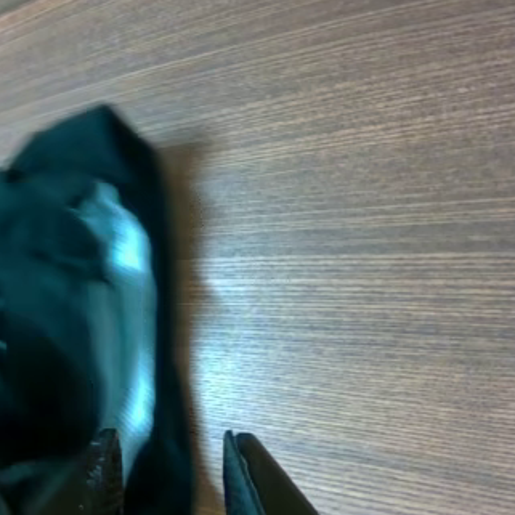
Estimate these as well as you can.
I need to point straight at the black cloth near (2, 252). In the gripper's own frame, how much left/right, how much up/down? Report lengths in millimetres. left: 118 mm; down: 60 mm
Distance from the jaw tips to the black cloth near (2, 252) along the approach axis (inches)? about 9.2 in
